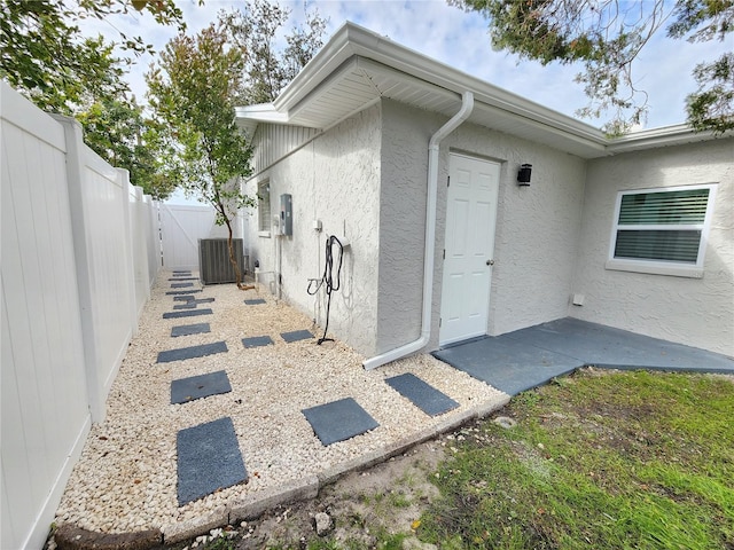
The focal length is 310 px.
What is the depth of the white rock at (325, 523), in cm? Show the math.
Edge pixels: (322, 511), (322, 536)
Real size ~ 13.5 cm
Size in the image = 536 - 511 = 25 px
Distance from the camera = focal length * real size / size in the image = 310 * 13.5 / 25 = 167.4 cm
